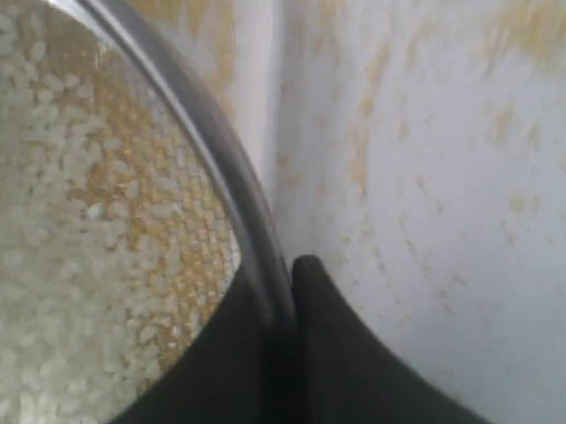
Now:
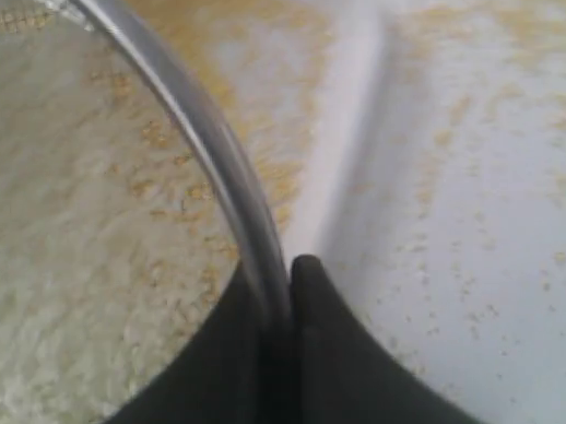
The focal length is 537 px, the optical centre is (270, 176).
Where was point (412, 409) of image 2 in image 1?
on the gripper
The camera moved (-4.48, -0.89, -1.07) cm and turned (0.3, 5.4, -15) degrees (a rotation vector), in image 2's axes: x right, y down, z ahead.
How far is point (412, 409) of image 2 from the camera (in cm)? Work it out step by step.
Same point in image 1: it moves with the camera, so can't triangulate
Depth ≈ 7.1 cm
